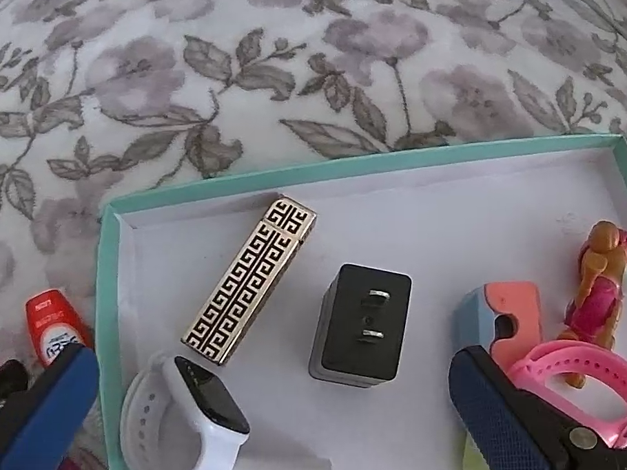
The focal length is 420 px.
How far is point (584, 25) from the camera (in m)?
0.263
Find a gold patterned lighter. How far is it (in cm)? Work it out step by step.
Position in the image: (249, 282)
Endpoints: (201, 356), (299, 203)
Apparent size = √((299 - 201)² + (356 - 203)²) = 182 px
Physical size ≈ 8.1 cm
Depth = focal length · physical size / apparent size = 420 · 8.1 / 182 = 18.7 cm
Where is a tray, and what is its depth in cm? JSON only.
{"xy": [111, 288], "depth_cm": 18.0}
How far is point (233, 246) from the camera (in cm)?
20.5
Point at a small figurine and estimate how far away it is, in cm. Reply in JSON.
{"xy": [601, 282], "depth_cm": 15.1}
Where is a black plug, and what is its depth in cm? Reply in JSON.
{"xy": [359, 322], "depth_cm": 13.9}
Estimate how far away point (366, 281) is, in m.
0.144
